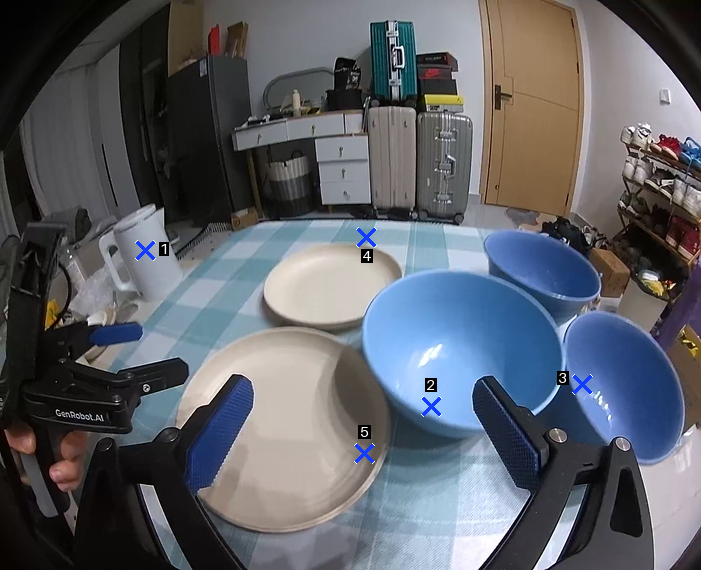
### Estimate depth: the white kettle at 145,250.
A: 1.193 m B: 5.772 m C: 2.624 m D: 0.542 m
D

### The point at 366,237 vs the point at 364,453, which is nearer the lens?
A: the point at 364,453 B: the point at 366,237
A

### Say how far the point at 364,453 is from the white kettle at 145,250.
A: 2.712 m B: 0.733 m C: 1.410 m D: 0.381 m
B

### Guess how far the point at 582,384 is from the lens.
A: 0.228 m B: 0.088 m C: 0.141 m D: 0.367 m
A

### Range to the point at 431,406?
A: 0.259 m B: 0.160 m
A

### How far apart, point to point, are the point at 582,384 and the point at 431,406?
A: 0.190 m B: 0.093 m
A

